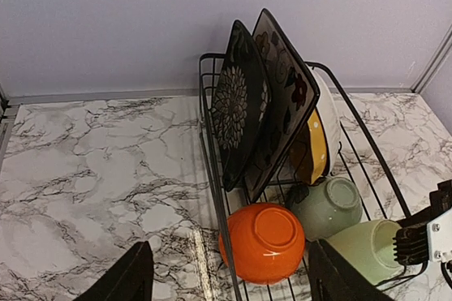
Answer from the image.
Input: which way does the orange bowl at pixel (267, 234) need to move to get to the pale green mug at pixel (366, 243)? left or right?
Output: Right
Input: Would the fingertips undershoot the level of the orange bowl at pixel (267, 234) were the gripper moved 40 cm forward along its axis? Yes or no?
Output: No
